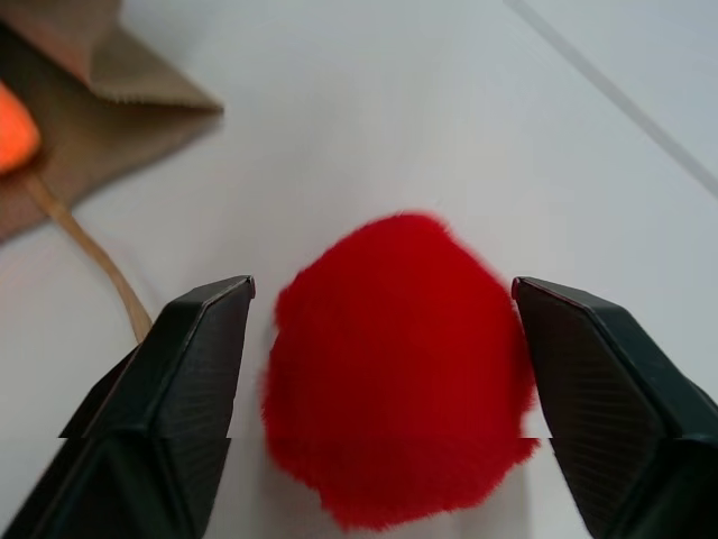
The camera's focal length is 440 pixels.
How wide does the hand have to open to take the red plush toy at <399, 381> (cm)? roughly 5.6 cm
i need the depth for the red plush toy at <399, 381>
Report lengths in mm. roughly 80 mm
